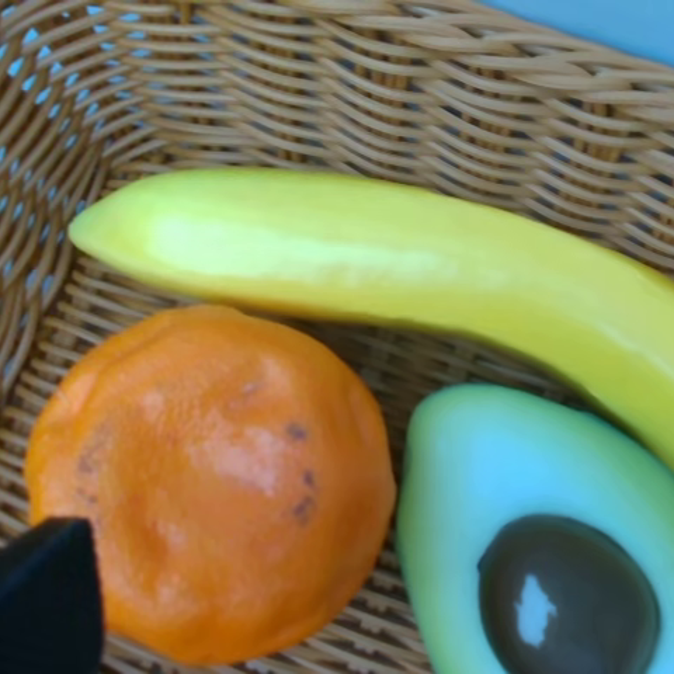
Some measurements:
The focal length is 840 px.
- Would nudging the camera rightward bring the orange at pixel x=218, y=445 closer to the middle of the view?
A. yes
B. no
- B
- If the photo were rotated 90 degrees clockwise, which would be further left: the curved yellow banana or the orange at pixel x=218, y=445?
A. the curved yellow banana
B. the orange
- B
